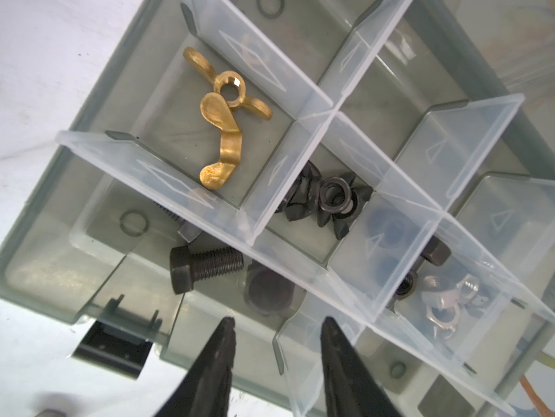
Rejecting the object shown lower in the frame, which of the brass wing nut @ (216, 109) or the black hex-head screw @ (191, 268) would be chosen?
the brass wing nut

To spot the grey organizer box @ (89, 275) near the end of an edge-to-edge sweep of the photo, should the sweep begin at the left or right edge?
right

